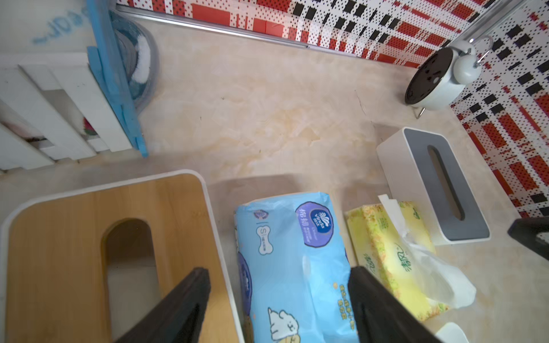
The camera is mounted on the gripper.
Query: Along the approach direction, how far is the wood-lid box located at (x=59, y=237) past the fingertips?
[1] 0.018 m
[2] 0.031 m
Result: 2
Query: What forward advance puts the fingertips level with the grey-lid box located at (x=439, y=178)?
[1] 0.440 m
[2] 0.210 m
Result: 2
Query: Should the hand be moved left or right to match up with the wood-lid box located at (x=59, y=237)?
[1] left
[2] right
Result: 1
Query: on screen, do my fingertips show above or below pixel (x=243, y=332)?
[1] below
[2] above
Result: 2
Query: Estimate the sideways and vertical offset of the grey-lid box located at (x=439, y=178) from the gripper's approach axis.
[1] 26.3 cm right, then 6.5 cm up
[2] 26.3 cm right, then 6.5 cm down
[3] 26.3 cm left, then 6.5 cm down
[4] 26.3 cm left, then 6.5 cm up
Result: 2
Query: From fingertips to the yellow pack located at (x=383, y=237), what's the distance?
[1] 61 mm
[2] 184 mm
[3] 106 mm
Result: 2
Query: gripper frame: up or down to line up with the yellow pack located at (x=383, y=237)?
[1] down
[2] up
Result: 1
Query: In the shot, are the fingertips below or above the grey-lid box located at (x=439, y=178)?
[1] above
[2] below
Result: 2
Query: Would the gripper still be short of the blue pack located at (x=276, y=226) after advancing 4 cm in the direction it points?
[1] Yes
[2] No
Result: 1
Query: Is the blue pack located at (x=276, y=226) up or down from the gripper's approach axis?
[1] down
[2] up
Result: 1
